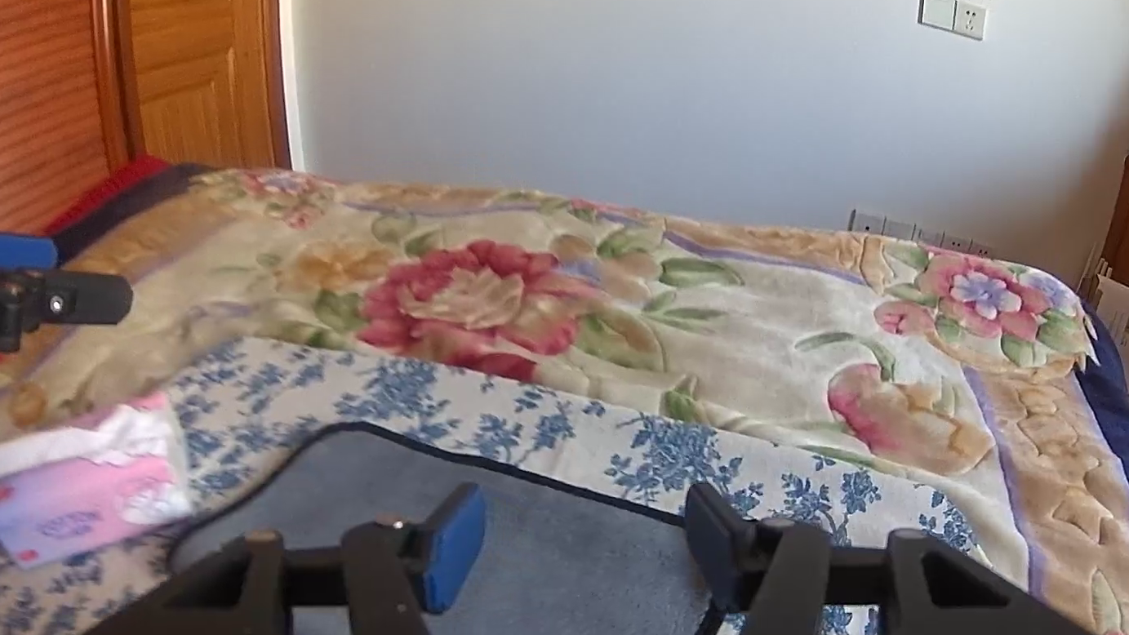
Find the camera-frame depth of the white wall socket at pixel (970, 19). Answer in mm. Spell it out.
One thousand fifty-nine millimetres

